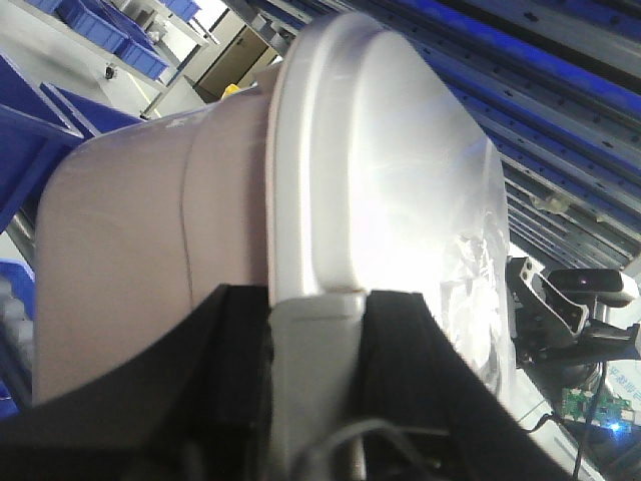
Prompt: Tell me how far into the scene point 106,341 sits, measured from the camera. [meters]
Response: 0.162

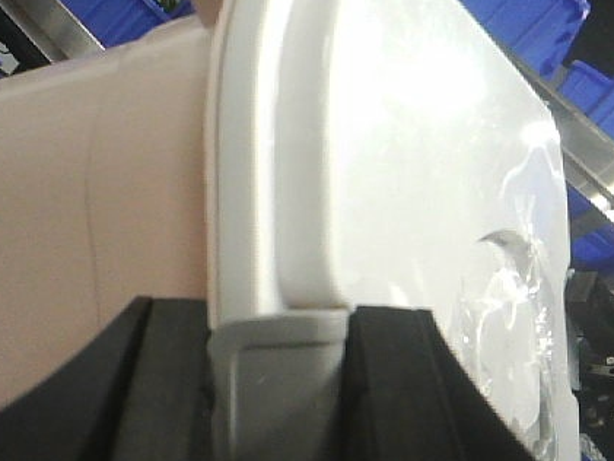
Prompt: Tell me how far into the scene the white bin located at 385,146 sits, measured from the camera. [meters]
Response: 0.148

